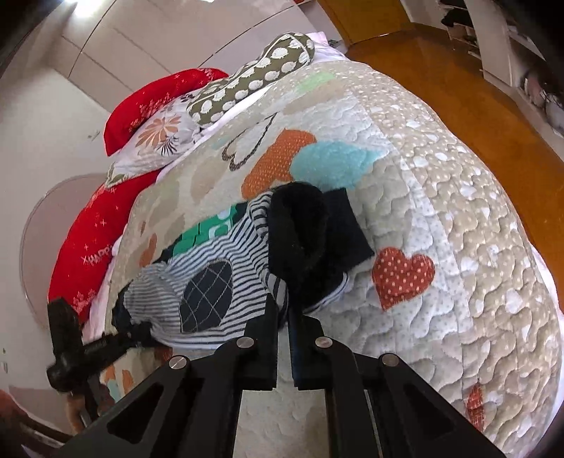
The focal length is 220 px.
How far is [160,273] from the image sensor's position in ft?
0.965

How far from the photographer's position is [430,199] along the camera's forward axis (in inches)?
5.28

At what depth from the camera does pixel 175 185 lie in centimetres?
46.0

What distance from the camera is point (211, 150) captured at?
1.407 feet

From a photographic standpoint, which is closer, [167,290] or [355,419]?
[355,419]

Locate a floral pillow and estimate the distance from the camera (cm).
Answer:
(155, 141), 58.1 cm

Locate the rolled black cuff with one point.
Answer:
(300, 229)

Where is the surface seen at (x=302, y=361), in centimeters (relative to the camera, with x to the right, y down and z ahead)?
(0.9, 4.3, 7.0)

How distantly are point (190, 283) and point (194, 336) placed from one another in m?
0.074

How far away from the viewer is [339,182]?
188mm

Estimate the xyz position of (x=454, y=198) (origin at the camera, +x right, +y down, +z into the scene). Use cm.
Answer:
(13.6, -3.4, 12.4)

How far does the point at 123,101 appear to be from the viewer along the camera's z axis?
1.747 ft

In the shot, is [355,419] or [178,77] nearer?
[355,419]

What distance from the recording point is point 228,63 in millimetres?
1389

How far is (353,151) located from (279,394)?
225 millimetres

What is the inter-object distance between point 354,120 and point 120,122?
82.2cm

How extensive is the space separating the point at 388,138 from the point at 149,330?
37.4cm

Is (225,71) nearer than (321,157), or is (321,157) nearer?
(321,157)

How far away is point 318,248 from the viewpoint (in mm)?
122
